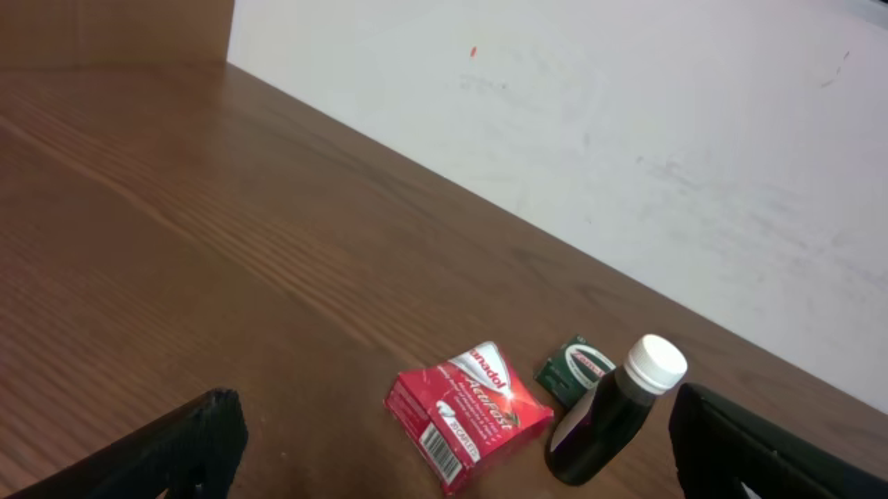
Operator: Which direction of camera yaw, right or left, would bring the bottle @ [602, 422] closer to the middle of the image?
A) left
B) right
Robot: B
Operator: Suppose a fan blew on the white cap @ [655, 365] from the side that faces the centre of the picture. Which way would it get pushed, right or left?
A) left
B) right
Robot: B
